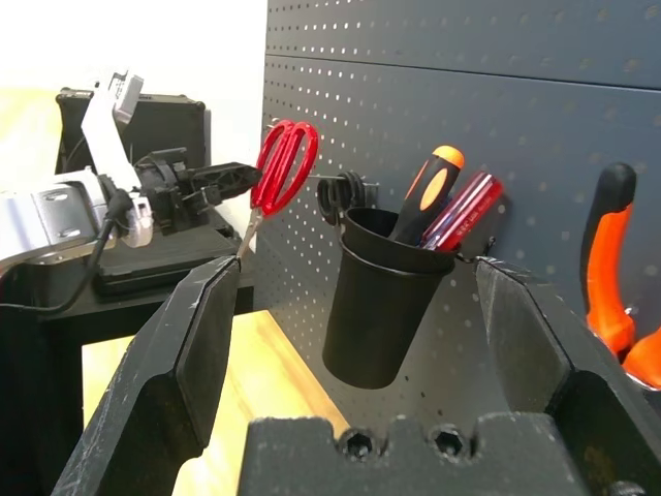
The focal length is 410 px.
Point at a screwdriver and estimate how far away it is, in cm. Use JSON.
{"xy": [435, 180], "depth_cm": 26.9}
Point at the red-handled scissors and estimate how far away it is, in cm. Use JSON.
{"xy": [285, 136], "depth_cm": 32.8}
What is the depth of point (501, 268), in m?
0.11
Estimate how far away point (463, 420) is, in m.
0.34
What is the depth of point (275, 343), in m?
0.64
